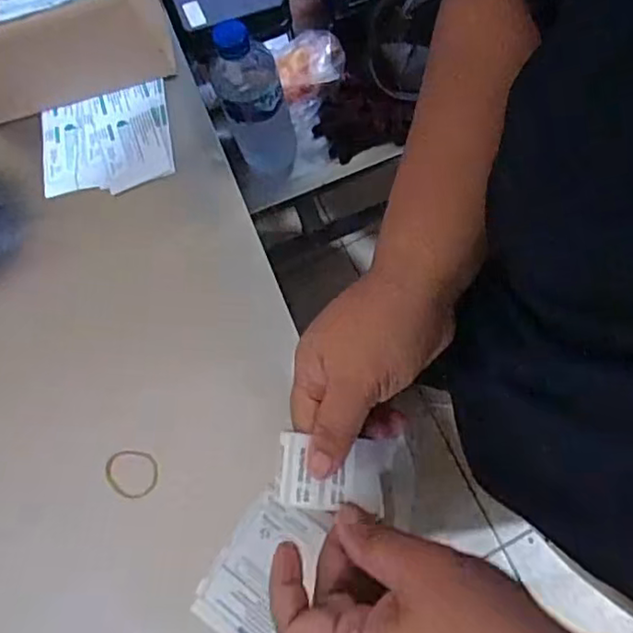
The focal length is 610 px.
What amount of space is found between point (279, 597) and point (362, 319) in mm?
134

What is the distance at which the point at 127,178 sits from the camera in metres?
0.51

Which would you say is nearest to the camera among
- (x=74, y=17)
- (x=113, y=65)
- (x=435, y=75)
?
(x=435, y=75)

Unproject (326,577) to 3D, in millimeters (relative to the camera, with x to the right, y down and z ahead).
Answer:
(7, 124, 340)

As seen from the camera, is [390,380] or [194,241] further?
[194,241]

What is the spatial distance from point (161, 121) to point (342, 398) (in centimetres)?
31.9

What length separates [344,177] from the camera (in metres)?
0.70

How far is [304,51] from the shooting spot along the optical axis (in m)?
0.65

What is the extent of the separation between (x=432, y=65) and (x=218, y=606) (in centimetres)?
36.1

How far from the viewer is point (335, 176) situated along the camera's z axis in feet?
2.33

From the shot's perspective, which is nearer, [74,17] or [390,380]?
[390,380]

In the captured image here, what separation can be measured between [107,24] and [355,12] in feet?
1.09

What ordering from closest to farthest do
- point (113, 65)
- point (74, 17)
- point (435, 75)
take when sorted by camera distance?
point (435, 75) < point (74, 17) < point (113, 65)

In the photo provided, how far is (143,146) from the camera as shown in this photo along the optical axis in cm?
50.6

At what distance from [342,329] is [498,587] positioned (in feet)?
0.43

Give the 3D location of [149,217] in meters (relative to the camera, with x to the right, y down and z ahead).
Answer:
(-0.142, -0.089, 0.523)

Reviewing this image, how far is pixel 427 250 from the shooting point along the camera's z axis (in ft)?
1.04

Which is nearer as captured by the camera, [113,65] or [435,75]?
[435,75]

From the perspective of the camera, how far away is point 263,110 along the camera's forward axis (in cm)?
57.4

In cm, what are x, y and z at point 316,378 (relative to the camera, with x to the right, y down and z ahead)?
(0.1, 2.9, 33.9)

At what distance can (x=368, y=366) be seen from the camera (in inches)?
12.67

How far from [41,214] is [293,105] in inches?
12.75

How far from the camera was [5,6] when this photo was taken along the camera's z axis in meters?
0.43
